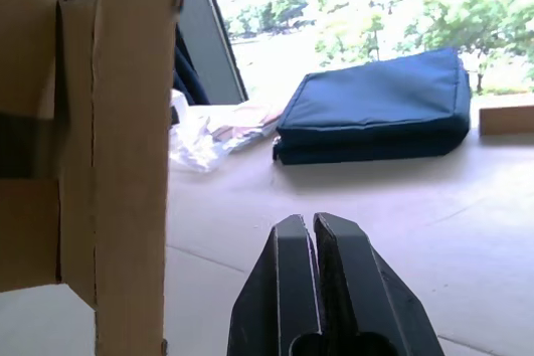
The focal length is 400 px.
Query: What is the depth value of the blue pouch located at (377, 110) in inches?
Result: 17.7 inches
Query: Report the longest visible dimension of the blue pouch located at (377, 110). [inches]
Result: 8.3 inches
